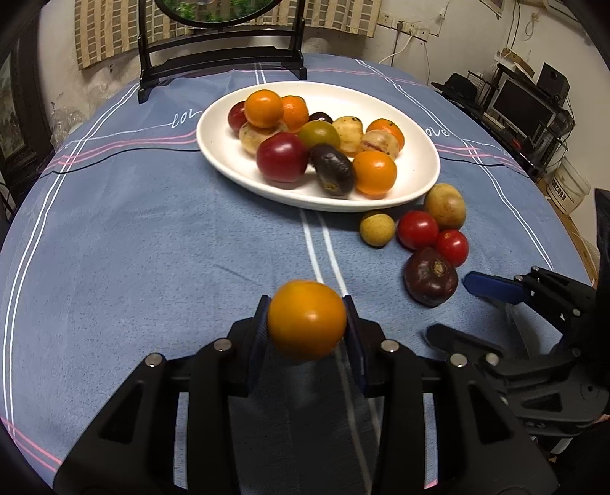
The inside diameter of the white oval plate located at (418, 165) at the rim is 24.6cm.
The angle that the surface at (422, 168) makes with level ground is 50°.
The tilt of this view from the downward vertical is 33°.
